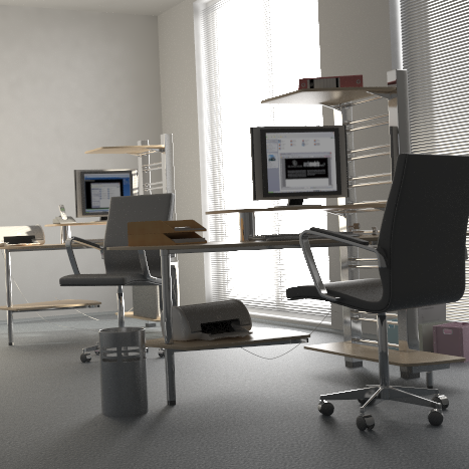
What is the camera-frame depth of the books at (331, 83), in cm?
465.2
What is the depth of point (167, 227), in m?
4.24
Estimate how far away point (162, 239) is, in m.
4.24
